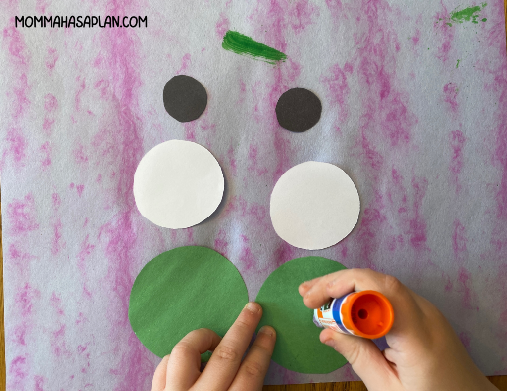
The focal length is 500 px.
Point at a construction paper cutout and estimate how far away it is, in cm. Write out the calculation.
Pixel: (184, 296)
Edges: (130, 323), (238, 272)
Span in the image = sqrt((238 - 130)^2 + (323 - 272)^2) = 119 px
Real span ≈ 7.3 cm
Distance from the camera = focal length * real span / span in the image = 500 * 7.3 / 119 = 30.7 cm
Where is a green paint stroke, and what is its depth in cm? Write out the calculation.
Pixel: (251, 47)
Edges: (224, 38), (285, 60)
Span in the image = sqrt((285 - 224)^2 + (60 - 38)^2) = 65 px
Real span ≈ 4.0 cm
Distance from the camera = focal length * real span / span in the image = 500 * 4.0 / 65 = 30.8 cm
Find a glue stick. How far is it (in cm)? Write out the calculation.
Pixel: (357, 315)
Edges: (313, 315), (393, 314)
Span in the image = sqrt((393 - 313)^2 + (315 - 314)^2) = 80 px
Real span ≈ 3.7 cm
Distance from the camera = focal length * real span / span in the image = 500 * 3.7 / 80 = 23.1 cm
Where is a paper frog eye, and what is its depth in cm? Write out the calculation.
Pixel: (177, 184)
Edges: (136, 204), (219, 165)
Span in the image = sqrt((219 - 136)^2 + (204 - 165)^2) = 92 px
Real span ≈ 5.6 cm
Distance from the camera = focal length * real span / span in the image = 500 * 5.6 / 92 = 30.4 cm
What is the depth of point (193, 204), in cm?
30.2
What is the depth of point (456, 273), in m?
0.306
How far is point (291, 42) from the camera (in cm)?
30.6
